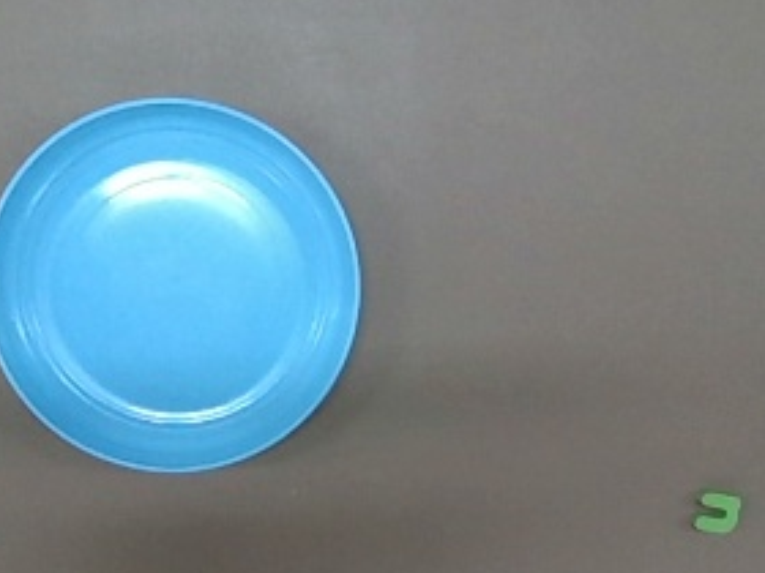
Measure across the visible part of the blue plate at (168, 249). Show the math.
Real size ≈ 19.8 cm
Edges: (170, 99), (170, 470)
Size in the image = 470 − 99 = 371 px
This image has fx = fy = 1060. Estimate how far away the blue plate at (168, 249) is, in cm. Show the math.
Distance from the camera = focal length × real size / size in the image = 1060 × 19.8 / 371 = 56.6 cm
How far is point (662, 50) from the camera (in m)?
0.575
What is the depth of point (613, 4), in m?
0.570
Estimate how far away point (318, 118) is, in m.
0.572
